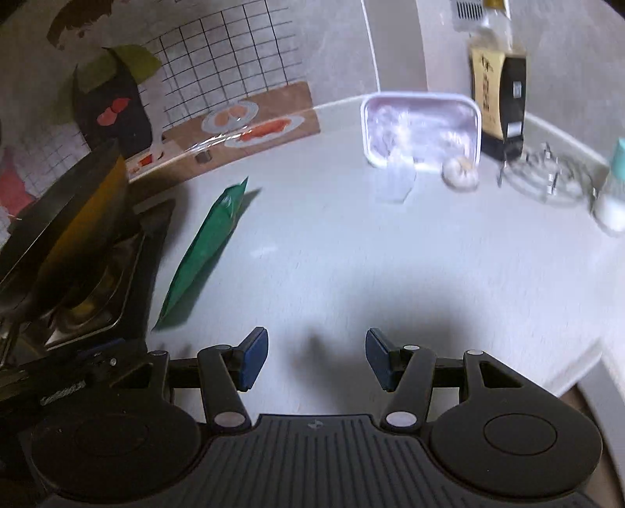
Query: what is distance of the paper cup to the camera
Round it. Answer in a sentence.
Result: I can't see the paper cup here.
Query: Give the pixel coordinates of a wrapper.
Result: (203, 250)
Query: Point to a wok.
Result: (66, 219)
Query: Where in the image can you see the tray?
Result: (423, 126)
Query: how far the spot at pixel (425, 222) from the spot at pixel (517, 244)
Round it. Answer in a sentence.
Result: It's about 11 cm.
